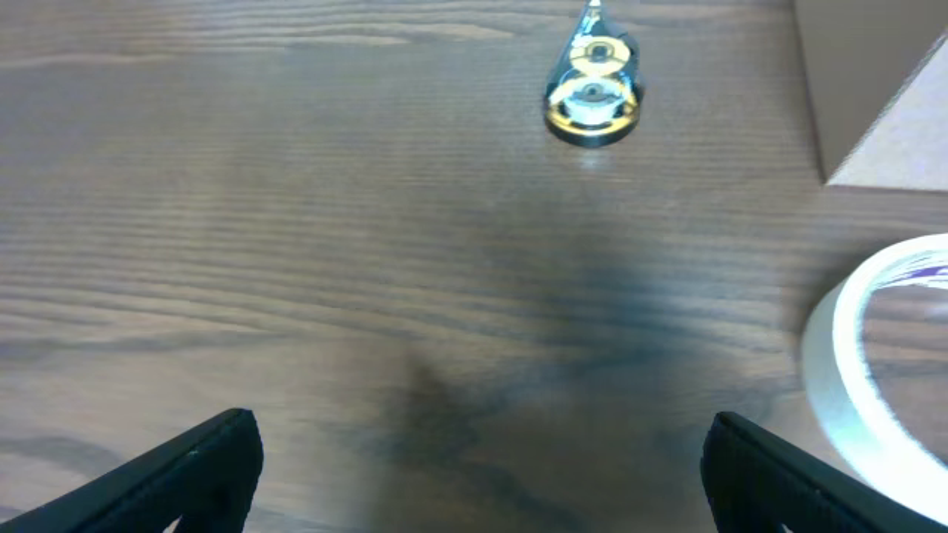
Operator: how far ahead along the gripper direction is the white tape roll @ (886, 456)
Tell me briefly.
Robot: Approximately 26 mm.
Operator: Robot, how far up or down in your own frame do you need to shift to line up with the white tape roll @ (886, 456)? Tell me briefly.
Robot: Around 34 mm down, I think.
Operator: left shift needed to align gripper with the white tape roll @ (886, 456)? Reply YES or NO.
Robot: NO.
